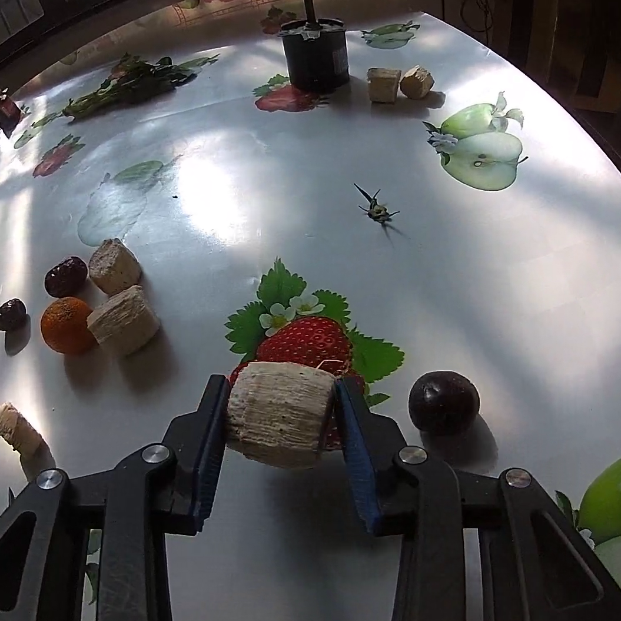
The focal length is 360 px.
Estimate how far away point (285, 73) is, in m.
0.327
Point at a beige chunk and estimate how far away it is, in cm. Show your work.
Pixel: (276, 412)
Edges: (228, 401), (325, 424)
Apparent size = sqrt((325 - 228)^2 + (424 - 401)^2) = 100 px
True size ≈ 3.0 cm
Distance from the camera = focal length * true size / apparent size = 360 * 3.0 / 100 = 10.8 cm
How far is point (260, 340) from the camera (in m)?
0.163
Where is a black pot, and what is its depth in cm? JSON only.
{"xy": [315, 51], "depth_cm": 25.9}
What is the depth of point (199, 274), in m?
0.191
